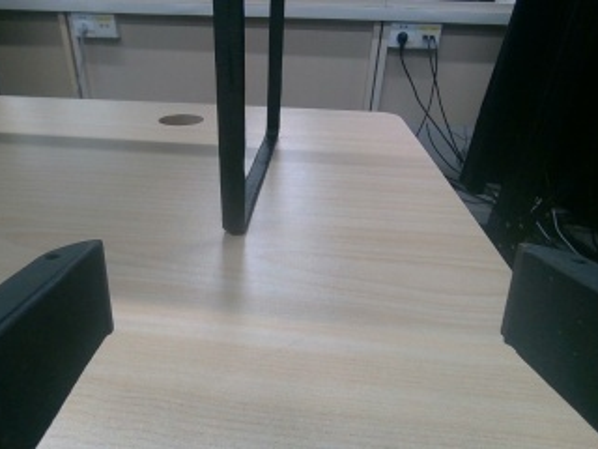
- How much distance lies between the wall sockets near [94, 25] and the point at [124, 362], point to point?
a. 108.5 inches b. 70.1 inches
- b.
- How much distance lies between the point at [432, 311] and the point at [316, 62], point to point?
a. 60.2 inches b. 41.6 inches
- a.
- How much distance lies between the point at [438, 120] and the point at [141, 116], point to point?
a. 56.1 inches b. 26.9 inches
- a.
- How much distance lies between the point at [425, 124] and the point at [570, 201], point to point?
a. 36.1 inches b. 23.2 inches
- b.
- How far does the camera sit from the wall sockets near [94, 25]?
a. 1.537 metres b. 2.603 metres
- a.
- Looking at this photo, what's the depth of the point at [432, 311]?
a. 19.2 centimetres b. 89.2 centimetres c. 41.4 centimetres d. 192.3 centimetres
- a.
